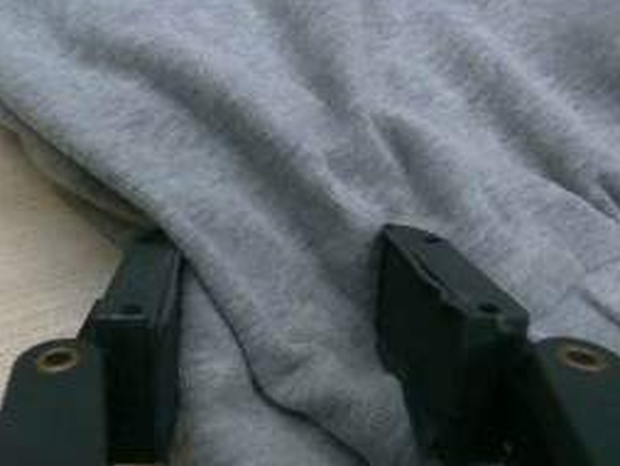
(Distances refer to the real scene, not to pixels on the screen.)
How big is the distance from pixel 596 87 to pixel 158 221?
10.3 cm

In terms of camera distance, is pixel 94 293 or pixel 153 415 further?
pixel 94 293

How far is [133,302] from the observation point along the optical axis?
2.77 inches

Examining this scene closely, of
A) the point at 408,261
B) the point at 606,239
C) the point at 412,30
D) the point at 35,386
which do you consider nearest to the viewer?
the point at 35,386

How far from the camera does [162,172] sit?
0.299 feet

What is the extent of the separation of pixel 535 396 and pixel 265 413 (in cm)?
3.9

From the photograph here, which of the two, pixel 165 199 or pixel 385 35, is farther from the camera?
pixel 385 35

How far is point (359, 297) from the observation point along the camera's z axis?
94 mm

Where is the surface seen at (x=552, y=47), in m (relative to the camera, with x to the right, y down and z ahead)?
(0.057, -0.044, 0.134)

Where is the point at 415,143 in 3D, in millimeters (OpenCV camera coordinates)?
(19, -17, 102)

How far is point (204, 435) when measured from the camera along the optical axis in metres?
0.081

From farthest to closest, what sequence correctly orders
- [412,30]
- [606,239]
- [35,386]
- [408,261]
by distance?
[412,30] > [606,239] > [408,261] > [35,386]

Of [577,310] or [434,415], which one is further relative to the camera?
[577,310]

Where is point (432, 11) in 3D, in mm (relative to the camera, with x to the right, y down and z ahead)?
(30, -55, 135)

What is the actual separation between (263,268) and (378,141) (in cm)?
3.3

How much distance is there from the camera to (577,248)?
10.3 cm

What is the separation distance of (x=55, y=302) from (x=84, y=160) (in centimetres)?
3.6

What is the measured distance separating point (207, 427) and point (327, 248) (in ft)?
0.117

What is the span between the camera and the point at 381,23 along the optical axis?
4.97 inches

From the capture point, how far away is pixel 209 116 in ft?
0.314

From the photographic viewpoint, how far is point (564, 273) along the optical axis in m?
0.100

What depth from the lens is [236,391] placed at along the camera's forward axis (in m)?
0.085

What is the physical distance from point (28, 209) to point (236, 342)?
2.51 inches
